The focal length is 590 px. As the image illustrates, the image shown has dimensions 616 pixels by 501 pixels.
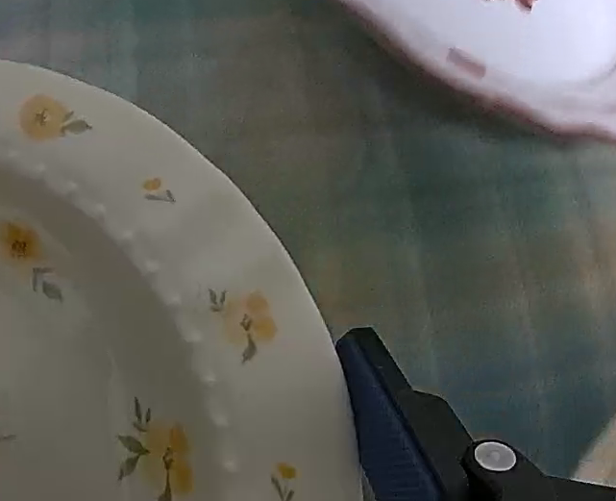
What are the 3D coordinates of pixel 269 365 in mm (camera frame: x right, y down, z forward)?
(-6, 21, 107)

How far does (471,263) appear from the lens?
16.2cm

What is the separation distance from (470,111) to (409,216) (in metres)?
0.044

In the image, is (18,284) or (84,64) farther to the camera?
(84,64)

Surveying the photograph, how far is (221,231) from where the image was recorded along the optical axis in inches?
4.49

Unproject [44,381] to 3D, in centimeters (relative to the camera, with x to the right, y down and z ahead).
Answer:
(-5.7, 3.1, 12.1)

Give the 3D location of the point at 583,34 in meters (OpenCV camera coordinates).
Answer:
(0.107, -0.074, 0.194)

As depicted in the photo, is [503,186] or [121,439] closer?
[121,439]

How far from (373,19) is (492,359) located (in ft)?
0.309

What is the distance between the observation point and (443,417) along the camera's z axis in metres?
0.095

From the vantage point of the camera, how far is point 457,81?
0.467 feet

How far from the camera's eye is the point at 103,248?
112 mm

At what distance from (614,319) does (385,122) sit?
0.093 meters

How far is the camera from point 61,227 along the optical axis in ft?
0.374

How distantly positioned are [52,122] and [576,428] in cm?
15.7

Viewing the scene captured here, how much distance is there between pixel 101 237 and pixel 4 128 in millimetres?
34

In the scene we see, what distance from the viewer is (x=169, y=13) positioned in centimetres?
17.7

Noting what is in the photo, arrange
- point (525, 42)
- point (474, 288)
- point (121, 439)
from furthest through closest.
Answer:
point (525, 42) > point (474, 288) > point (121, 439)

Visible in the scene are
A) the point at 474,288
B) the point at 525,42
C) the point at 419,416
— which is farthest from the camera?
the point at 525,42

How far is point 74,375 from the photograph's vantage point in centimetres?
12.1

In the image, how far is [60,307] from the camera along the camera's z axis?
0.400ft

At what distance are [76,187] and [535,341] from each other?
0.413 feet

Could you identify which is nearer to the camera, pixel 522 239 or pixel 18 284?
pixel 18 284
